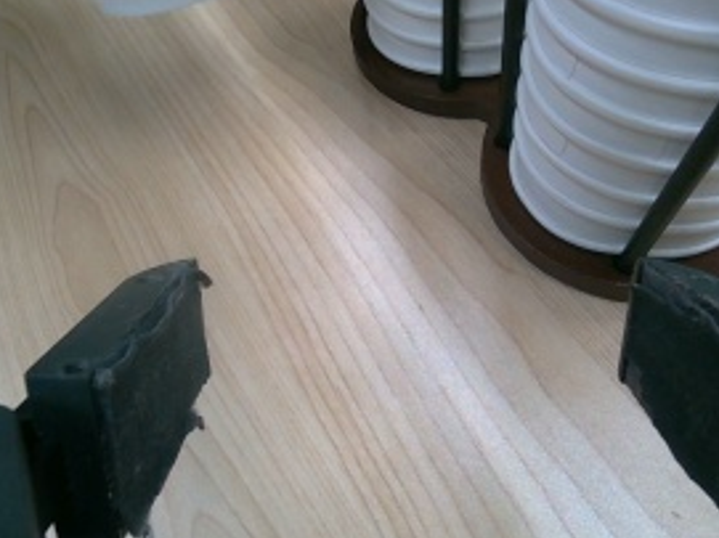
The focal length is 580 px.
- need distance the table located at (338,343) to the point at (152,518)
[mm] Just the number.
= 79
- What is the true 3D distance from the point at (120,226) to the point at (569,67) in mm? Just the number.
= 180
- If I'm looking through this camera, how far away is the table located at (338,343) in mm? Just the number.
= 198
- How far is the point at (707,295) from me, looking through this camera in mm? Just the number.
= 81
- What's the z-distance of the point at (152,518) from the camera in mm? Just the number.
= 178
